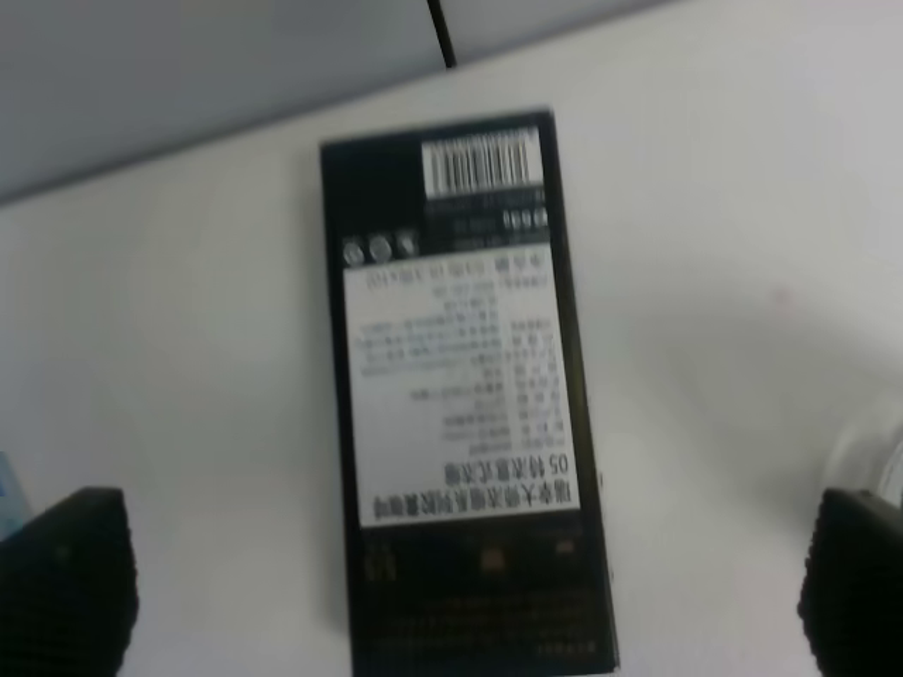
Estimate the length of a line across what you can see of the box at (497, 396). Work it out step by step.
Actual size ~ 6.4 cm
Edge pixels: (337, 407), (585, 390)
Size in pixels = sqrt((585 - 337)**2 + (407 - 390)**2) = 249 px
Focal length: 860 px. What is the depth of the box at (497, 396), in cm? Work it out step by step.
Distance from the camera = focal length * actual size / size in pixels = 860 * 6.4 / 249 = 22.1 cm
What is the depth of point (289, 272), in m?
0.268
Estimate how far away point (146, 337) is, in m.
0.269
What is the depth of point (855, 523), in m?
0.106
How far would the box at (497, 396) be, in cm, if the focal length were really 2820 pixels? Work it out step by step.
Distance from the camera = focal length * actual size / size in pixels = 2820 * 6.4 / 249 = 72.5 cm
